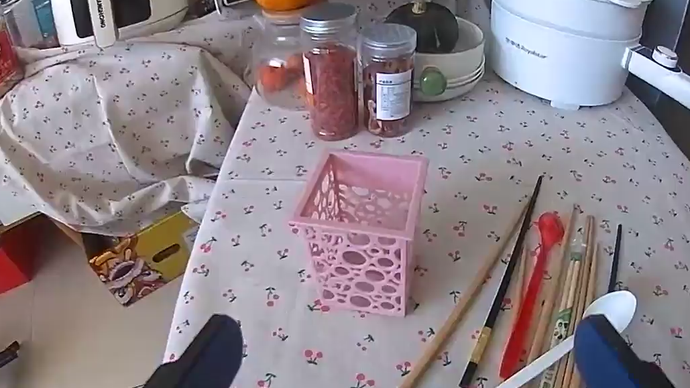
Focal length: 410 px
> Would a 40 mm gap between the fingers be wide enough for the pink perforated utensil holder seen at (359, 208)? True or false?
false
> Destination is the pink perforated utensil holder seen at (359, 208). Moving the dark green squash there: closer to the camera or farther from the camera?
closer
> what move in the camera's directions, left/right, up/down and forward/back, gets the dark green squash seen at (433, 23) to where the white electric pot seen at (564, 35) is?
right 158 mm, down 21 mm, back 36 mm
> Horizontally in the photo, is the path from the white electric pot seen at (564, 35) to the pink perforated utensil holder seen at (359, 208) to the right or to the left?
left
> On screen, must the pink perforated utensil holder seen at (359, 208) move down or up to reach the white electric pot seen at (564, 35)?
up
